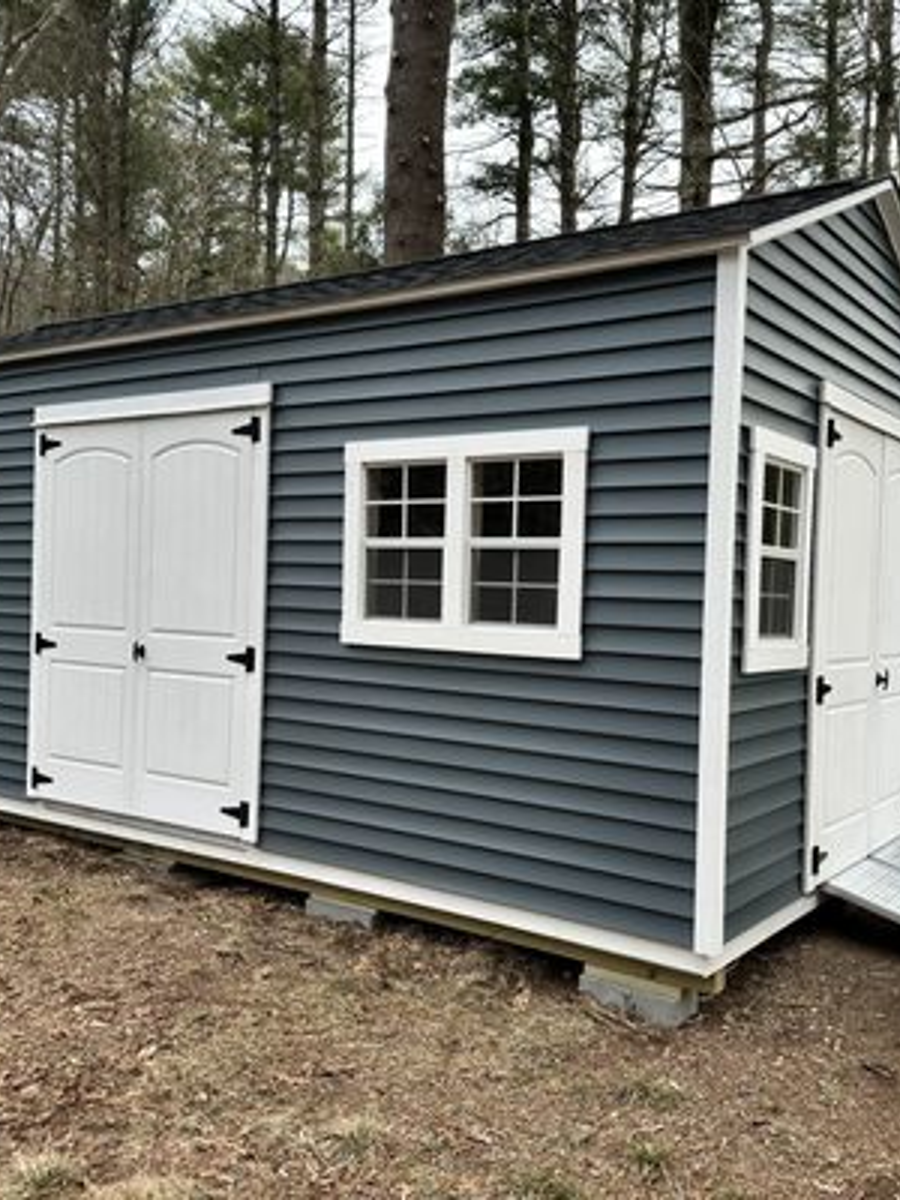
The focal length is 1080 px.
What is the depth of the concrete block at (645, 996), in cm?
359.0
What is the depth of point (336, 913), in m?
4.402
